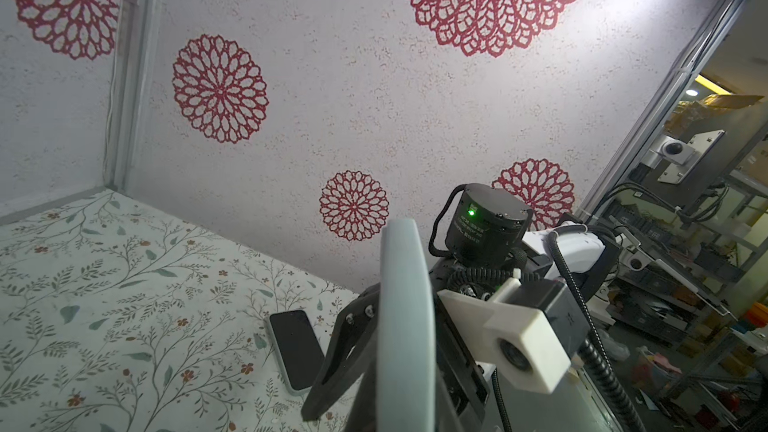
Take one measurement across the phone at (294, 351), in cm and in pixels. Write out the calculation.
Actual size ≈ 6.9 cm
Edge pixels: (278, 356), (319, 344)
Size in the image = √((319 - 278)² + (356 - 344)²) = 43 px
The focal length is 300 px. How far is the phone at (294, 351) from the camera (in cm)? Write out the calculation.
Distance from the camera = focal length × actual size / size in the image = 300 × 6.9 / 43 = 48.1 cm
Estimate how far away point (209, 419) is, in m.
0.381
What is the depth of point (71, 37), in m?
0.518
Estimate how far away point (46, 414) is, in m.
0.319
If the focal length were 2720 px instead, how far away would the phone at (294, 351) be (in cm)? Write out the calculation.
Distance from the camera = focal length × actual size / size in the image = 2720 × 6.9 / 43 = 436.5 cm
